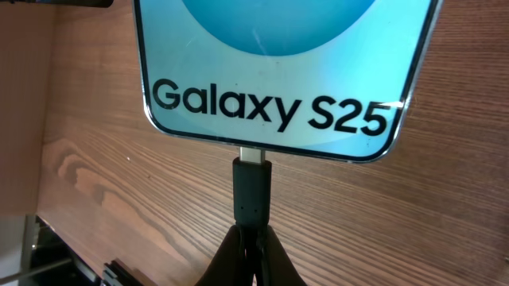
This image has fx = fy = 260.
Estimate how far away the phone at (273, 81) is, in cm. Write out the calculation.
True size ≈ 7.0 cm
Edges: (142, 81), (415, 81)
Size in the image = 415 − 142 = 273 px
Distance from the camera = focal length × true size ÷ size in the image = 260 × 7.0 ÷ 273 = 6.7 cm
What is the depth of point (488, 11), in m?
0.200
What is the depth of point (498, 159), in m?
0.196
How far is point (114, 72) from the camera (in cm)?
49.7
